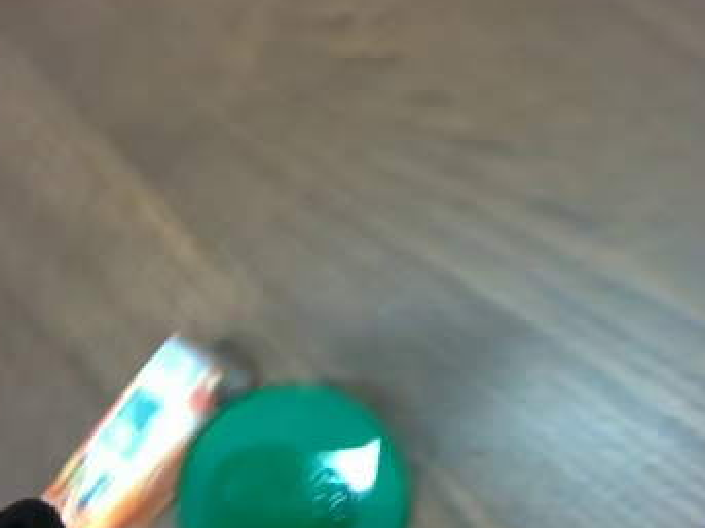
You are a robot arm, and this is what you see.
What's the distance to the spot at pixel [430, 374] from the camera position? Relative to the camera, the spot at pixel [430, 374] sits at a depth of 26.8 centimetres.
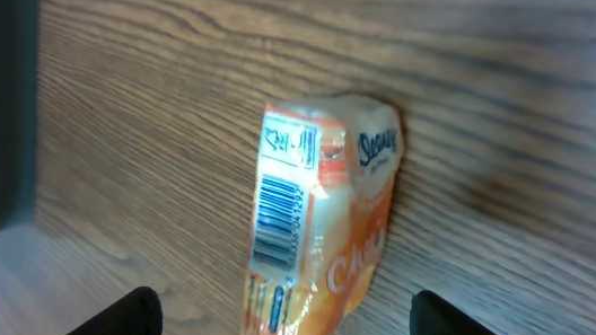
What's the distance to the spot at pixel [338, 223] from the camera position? Relative to the camera, the spot at pixel [338, 223] sits at a depth of 9.4 centimetres.
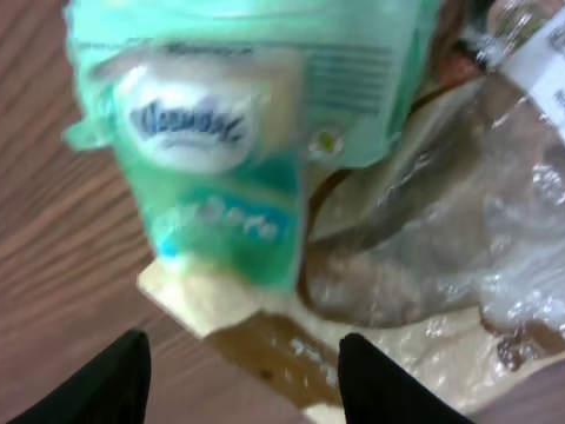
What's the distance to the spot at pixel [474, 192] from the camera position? Relative to the camera, the spot at pixel [474, 192] sits at a depth of 12.8 centimetres.
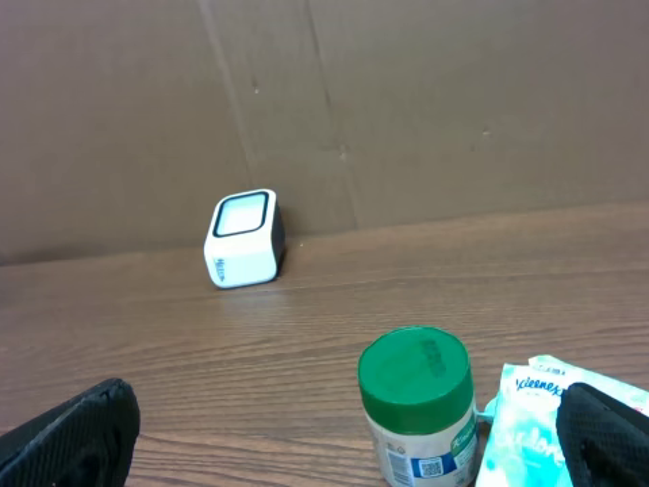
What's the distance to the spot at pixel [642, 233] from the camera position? Relative to the camera, the spot at pixel [642, 233] sits at a depth of 45.6 centimetres.
